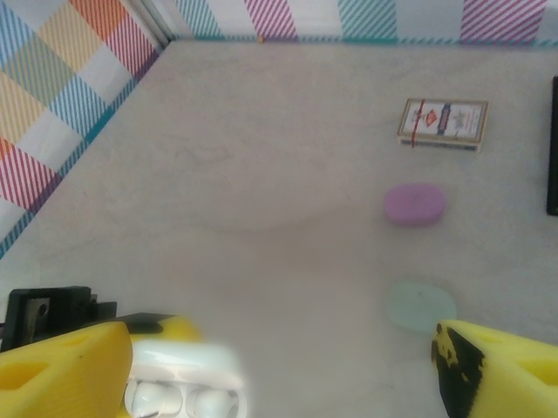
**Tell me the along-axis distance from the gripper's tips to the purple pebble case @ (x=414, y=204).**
9.6 inches

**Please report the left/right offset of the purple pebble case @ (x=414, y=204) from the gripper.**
right: 5.4 inches

